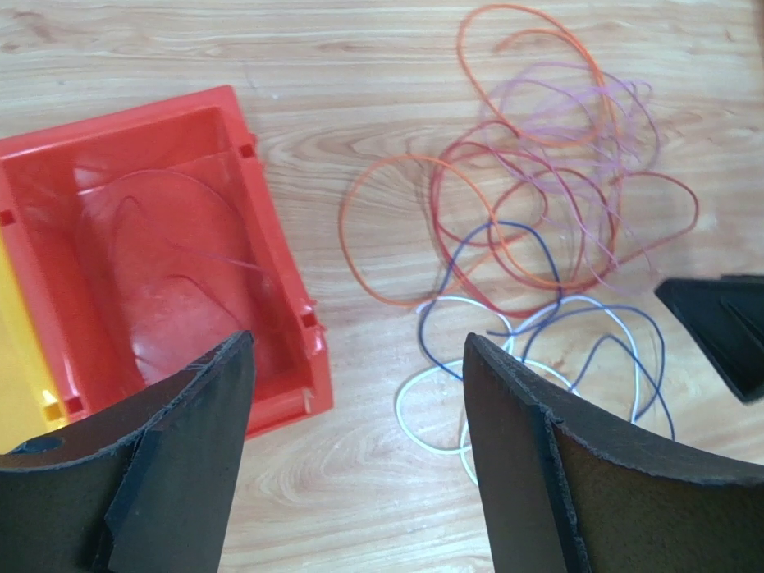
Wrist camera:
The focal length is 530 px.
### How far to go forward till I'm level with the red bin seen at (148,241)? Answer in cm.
14 cm

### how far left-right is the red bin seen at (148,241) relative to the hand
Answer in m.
0.13 m to the left

